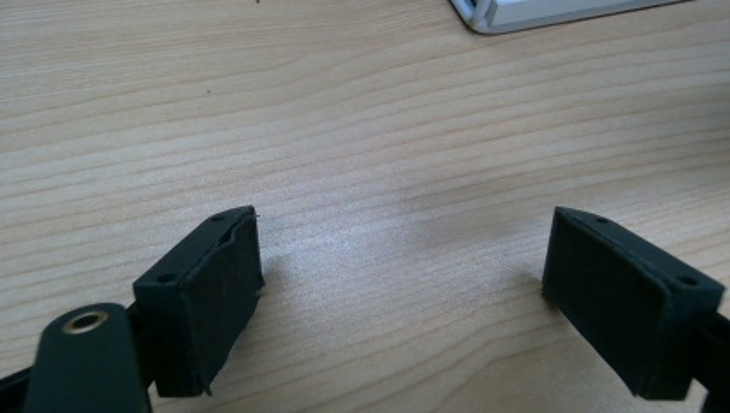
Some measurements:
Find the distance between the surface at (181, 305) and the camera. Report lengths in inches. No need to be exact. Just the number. 2
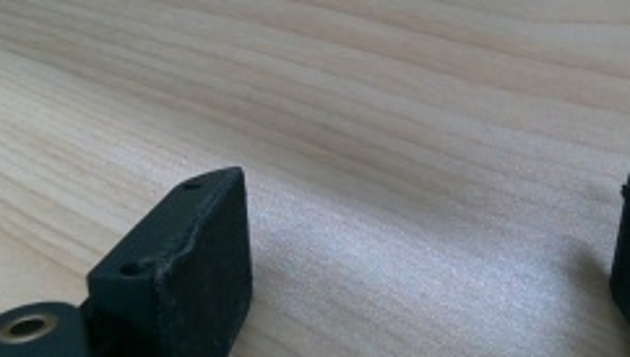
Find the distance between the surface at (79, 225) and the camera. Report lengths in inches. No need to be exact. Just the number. 5
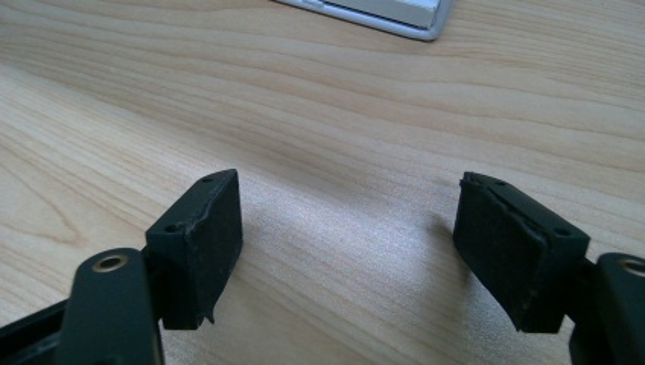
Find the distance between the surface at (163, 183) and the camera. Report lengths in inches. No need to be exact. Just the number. 4
